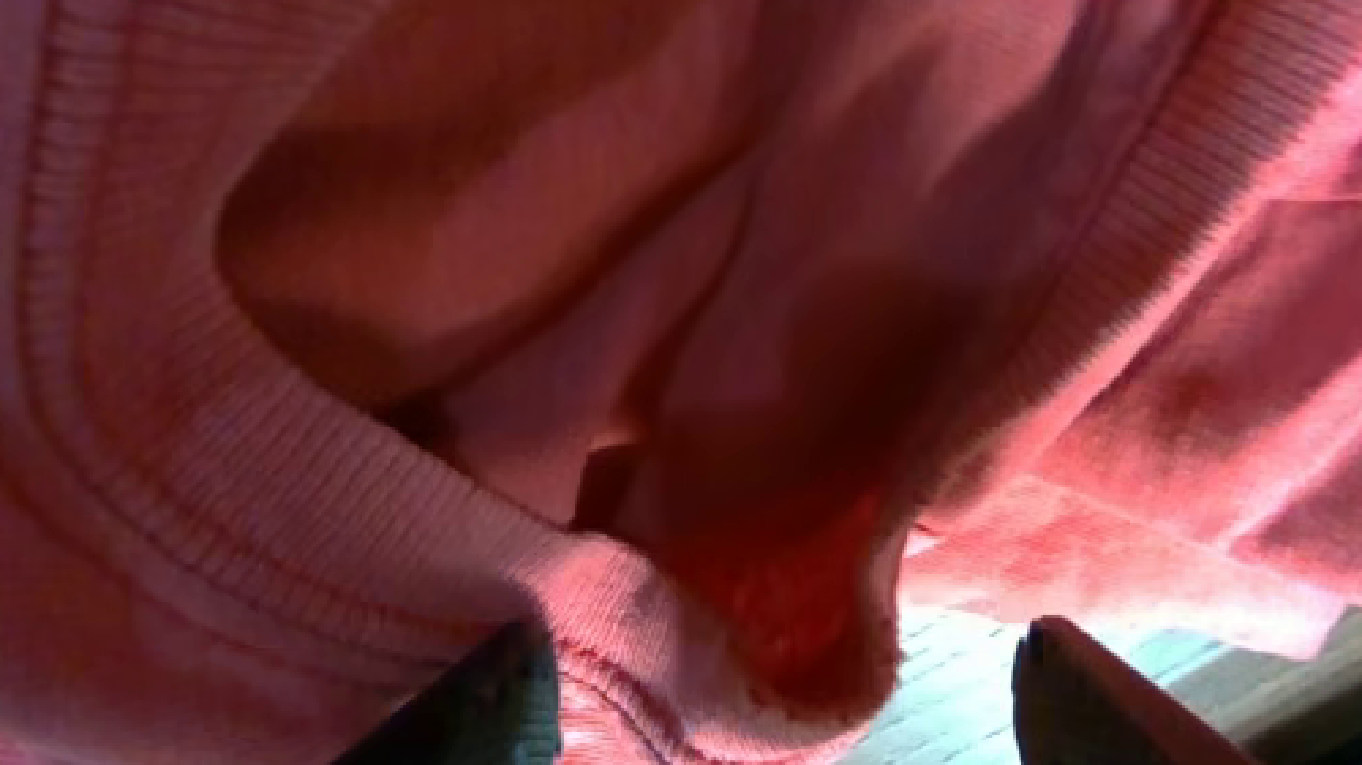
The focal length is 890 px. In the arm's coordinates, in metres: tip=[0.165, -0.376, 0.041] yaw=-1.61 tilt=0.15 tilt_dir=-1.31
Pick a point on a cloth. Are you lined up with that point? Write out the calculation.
Cloth: pixel (687, 254)
Where the gripper would land: (779, 665)
Gap right in the image ≈ -0.008 m
Gap up in the image ≈ 0.043 m
Image right, in the arm's axes = (cos(yaw), sin(yaw)) = (cos(-1.61), sin(-1.61)) = (-0.039, -0.999)
Image up, in the arm's axes = (-sin(yaw), cos(yaw)) = (0.999, -0.039)
Move = gap right × image right + gap up × image up = -0.008 × (-0.039, -0.999) + 0.043 × (0.999, -0.039) = (0.043, 0.006) m
Target = tip + move = (0.165, -0.376) + (0.043, 0.006) = (0.208, -0.370) m
Distance to move = √(0.043² + 0.006²) = 0.043 m
Lined up (within 0.02 m)? 0.043 ≥ 0.02, so no
